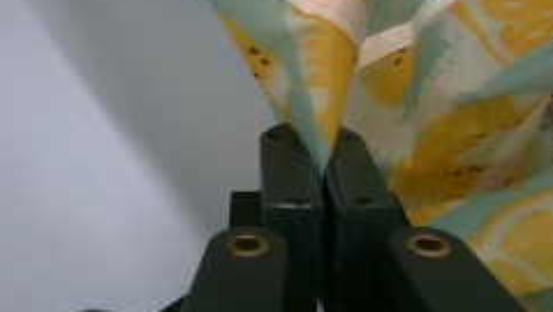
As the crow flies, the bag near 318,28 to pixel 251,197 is 3.3 centimeters.
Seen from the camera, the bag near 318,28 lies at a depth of 8.8 centimeters.
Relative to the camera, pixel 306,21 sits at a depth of 8.8 centimeters.
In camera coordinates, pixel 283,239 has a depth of 7.1 centimeters.
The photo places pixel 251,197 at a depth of 9.4 centimeters.
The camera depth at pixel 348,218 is 7.6 centimeters.
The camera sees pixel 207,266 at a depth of 6.4 centimeters.
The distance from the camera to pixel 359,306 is 7.9 centimeters.
